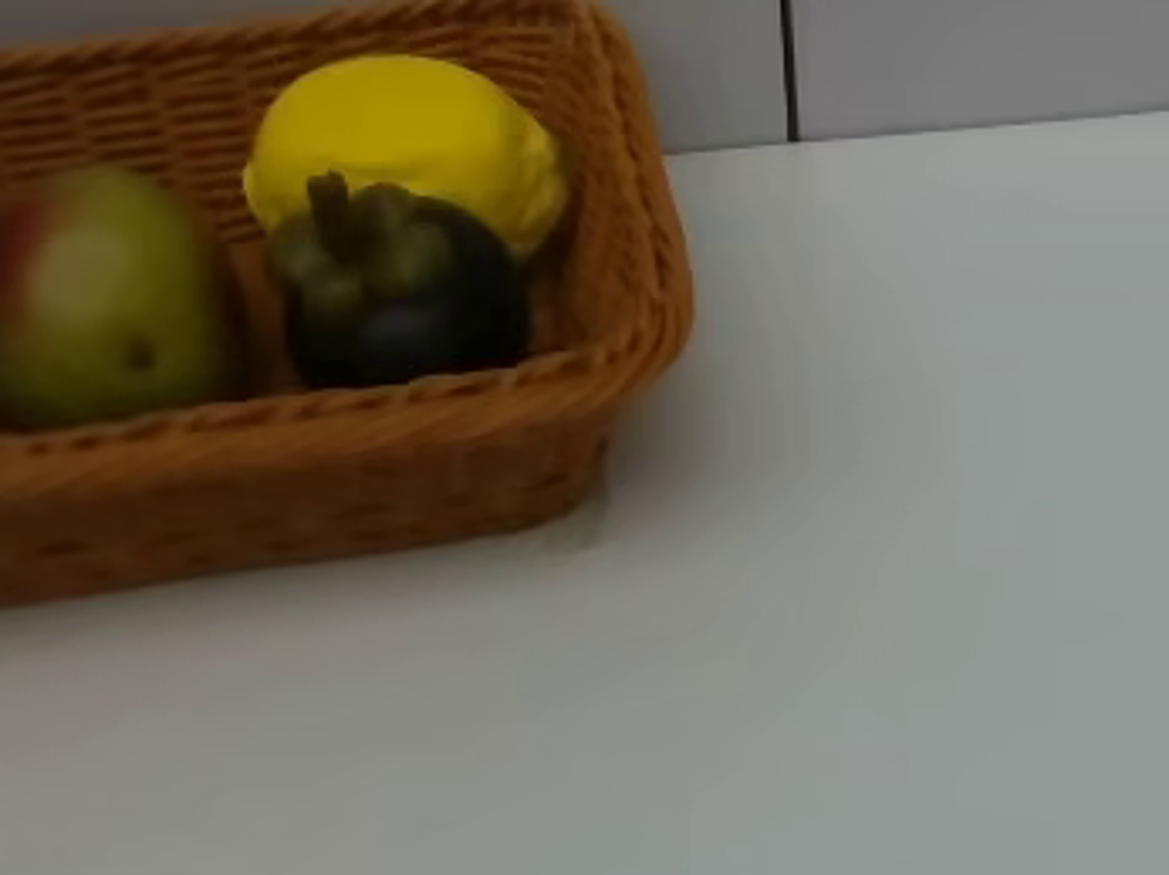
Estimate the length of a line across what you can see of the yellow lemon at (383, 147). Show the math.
Real size ≈ 8.3 cm
Endpoints: (263, 133), (561, 168)
Size in the image = √((561 - 263)² + (168 - 133)²) = 300 px
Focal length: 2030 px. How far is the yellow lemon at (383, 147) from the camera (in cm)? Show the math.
Distance = focal length × real size / size in the image = 2030 × 8.3 / 300 = 56.2 cm
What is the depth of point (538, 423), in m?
0.49
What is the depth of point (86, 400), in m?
0.52
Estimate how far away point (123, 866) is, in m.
0.47
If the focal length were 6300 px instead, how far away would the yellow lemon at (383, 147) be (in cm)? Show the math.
Distance = focal length × real size / size in the image = 6300 × 8.3 / 300 = 174.3 cm
